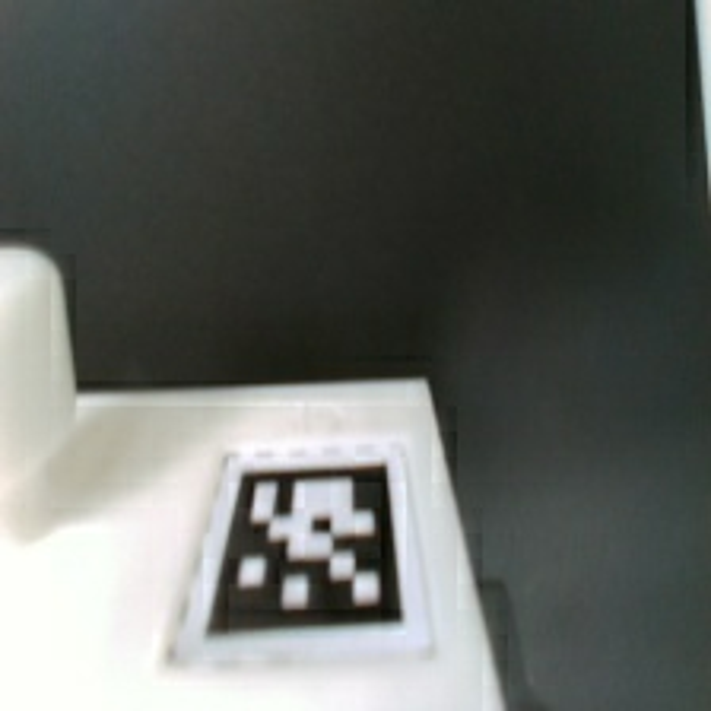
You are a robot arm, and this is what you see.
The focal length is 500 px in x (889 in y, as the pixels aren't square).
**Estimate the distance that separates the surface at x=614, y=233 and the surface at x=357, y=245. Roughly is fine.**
5 centimetres

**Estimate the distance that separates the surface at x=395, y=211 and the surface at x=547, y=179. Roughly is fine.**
3 centimetres

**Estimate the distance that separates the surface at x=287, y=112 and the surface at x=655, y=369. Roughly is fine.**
8 centimetres

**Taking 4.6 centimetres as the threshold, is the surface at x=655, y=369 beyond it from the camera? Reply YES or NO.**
YES

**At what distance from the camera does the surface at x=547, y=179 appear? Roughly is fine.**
10 centimetres

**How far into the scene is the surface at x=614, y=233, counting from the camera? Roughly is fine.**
10 centimetres

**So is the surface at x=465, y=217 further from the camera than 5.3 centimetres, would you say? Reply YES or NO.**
YES

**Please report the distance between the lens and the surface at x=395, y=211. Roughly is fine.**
10 centimetres

